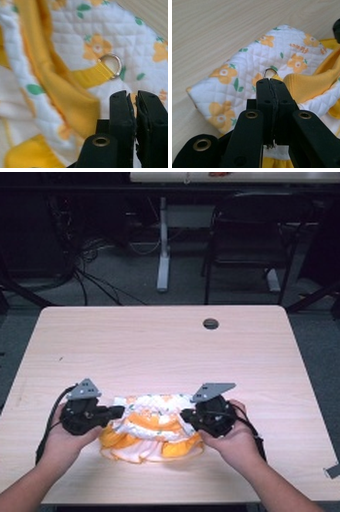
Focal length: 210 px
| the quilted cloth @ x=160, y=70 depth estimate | 17 cm |
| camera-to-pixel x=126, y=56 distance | 19 cm |
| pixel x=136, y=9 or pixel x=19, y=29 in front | pixel x=19, y=29 |
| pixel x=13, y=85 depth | 21 cm |
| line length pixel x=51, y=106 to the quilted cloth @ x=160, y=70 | 10 cm |
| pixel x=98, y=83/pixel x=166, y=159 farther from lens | pixel x=98, y=83 |
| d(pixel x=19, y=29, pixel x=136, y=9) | 16 cm |
